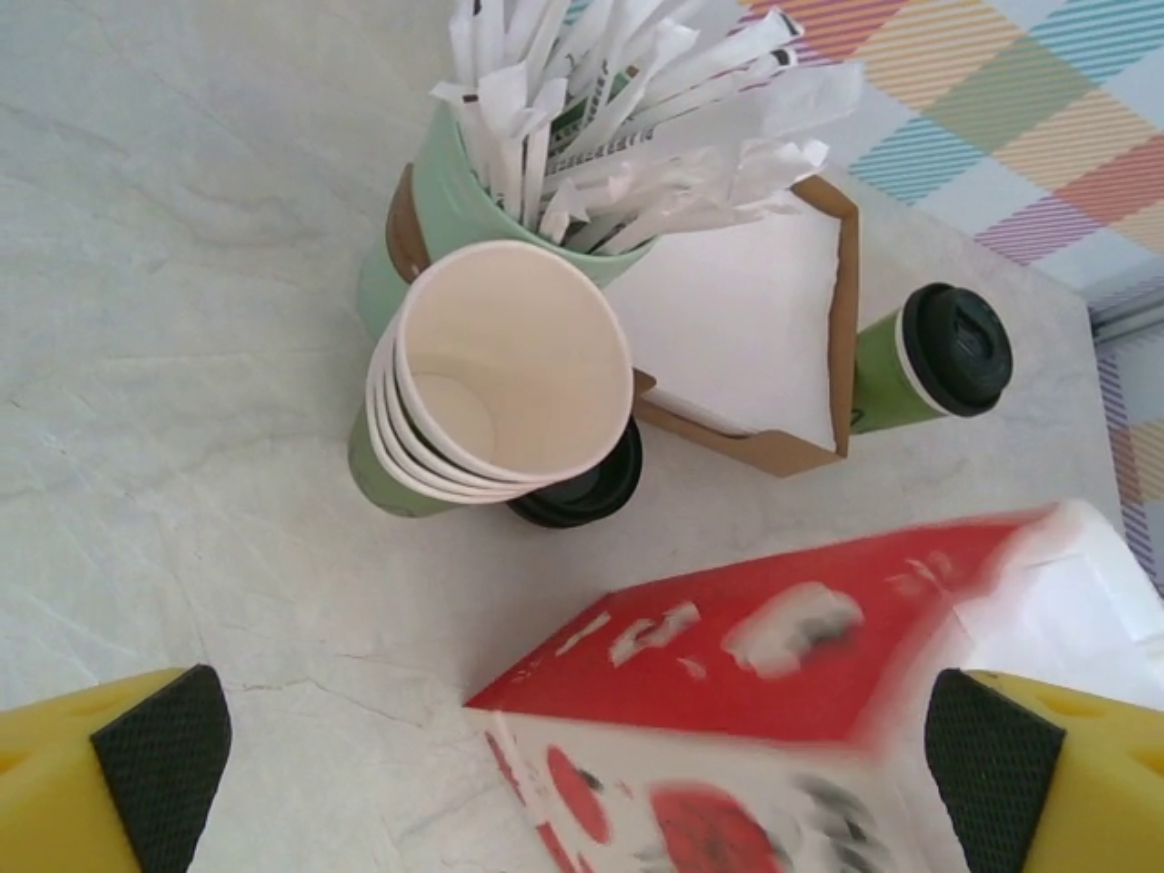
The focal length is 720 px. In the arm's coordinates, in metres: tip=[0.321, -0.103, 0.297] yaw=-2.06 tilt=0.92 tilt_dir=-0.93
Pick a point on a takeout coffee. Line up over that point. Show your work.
Takeout coffee: pixel (937, 355)
Where the gripper would land: (278, 701)
Offset right in the image ≈ 0.333 m
Offset up in the image ≈ 0.193 m
Image right, in the arm's axes = (cos(yaw), sin(yaw)) = (cos(-2.06), sin(-2.06)) = (-0.470, -0.883)
Image up, in the arm's axes = (-sin(yaw), cos(yaw)) = (0.883, -0.470)
Move = offset right * image right + offset up * image up = 0.333 * (-0.470, -0.883) + 0.193 * (0.883, -0.470) = (0.014, -0.385) m
New position = tip + move = (0.321, -0.103) + (0.014, -0.385) = (0.335, -0.488) m
Distance to move = sqrt(0.014^2 + (-0.385)^2) = 0.385 m
Already lined up (within 0.02 m)? 0.385 >= 0.02, so no
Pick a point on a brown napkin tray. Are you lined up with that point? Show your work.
Brown napkin tray: pixel (837, 391)
Where the gripper would land: (278, 701)
Offset right in the image ≈ 0.323 m
Offset up in the image ≈ 0.193 m
Image right, in the arm's axes = (cos(yaw), sin(yaw)) = (cos(-2.06), sin(-2.06)) = (-0.470, -0.883)
Image up, in the arm's axes = (-sin(yaw), cos(yaw)) = (0.883, -0.470)
Move = offset right * image right + offset up * image up = 0.323 * (-0.470, -0.883) + 0.193 * (0.883, -0.470) = (0.019, -0.376) m
New position = tip + move = (0.321, -0.103) + (0.019, -0.376) = (0.340, -0.479) m
Distance to move = sqrt(0.019^2 + (-0.376)^2) = 0.376 m
Lined up (within 0.02 m)? 0.376 >= 0.02, so no
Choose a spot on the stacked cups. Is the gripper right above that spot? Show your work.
Stacked cups: pixel (501, 373)
Where the gripper would land: (278, 701)
Offset right in the image ≈ 0.068 m
Offset up in the image ≈ 0.140 m
Image right, in the arm's axes = (cos(yaw), sin(yaw)) = (cos(-2.06), sin(-2.06)) = (-0.470, -0.883)
Image up, in the arm's axes = (-sin(yaw), cos(yaw)) = (0.883, -0.470)
Move = offset right * image right + offset up * image up = 0.068 * (-0.470, -0.883) + 0.140 * (0.883, -0.470) = (0.092, -0.126) m
New position = tip + move = (0.321, -0.103) + (0.092, -0.126) = (0.413, -0.229) m
Distance to move = sqrt(0.092^2 + (-0.126)^2) = 0.156 m
Lined up (within 0.02 m)? 0.156 >= 0.02, so no
